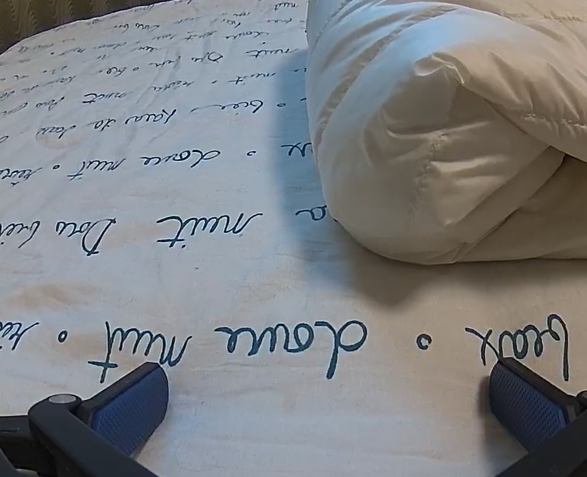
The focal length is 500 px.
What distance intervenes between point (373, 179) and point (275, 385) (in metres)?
0.07

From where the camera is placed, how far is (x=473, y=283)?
172 millimetres

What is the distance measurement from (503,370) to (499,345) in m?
0.03

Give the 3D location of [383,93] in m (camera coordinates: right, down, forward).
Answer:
(0.026, -0.043, 0.140)

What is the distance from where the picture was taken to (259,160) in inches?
10.24

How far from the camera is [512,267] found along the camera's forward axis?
0.18 meters

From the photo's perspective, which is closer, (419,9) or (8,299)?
(419,9)

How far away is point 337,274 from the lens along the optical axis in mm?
182

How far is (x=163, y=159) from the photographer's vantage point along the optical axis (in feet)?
0.91

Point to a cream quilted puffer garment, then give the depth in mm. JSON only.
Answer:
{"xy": [523, 85], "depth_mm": 128}

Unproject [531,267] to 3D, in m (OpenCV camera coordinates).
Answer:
(0.090, 0.011, 0.174)

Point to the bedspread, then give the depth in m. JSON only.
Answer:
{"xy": [69, 218], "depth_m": 0.236}

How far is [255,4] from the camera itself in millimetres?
610

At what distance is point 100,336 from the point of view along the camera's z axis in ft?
0.55

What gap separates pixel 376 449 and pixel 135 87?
0.36 m

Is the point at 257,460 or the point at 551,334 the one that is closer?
the point at 257,460

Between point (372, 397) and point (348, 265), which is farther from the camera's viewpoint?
point (348, 265)

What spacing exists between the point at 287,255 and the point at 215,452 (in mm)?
86

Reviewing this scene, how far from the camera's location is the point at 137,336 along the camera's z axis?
167 millimetres
